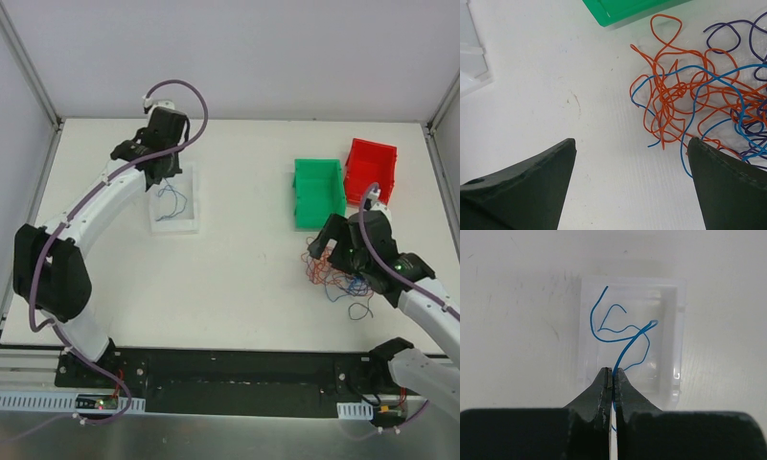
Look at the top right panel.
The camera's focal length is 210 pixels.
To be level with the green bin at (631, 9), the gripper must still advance 13.4cm.
